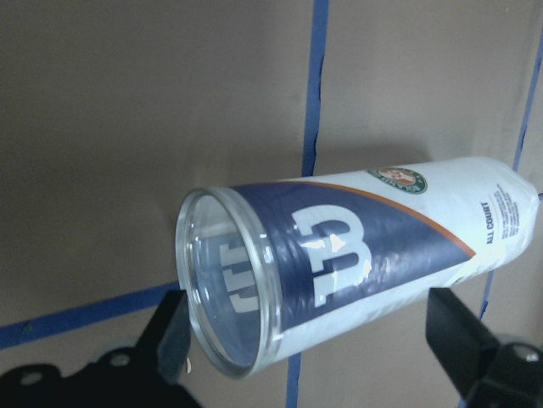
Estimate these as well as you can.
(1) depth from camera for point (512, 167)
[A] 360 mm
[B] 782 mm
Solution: A
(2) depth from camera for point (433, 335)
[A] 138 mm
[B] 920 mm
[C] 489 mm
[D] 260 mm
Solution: A
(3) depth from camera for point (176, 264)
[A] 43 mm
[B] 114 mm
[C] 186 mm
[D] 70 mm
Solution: C
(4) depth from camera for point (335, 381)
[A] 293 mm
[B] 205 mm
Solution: A
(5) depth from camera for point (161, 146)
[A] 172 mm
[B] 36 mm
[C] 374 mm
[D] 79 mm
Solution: A
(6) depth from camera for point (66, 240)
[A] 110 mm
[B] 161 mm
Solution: B
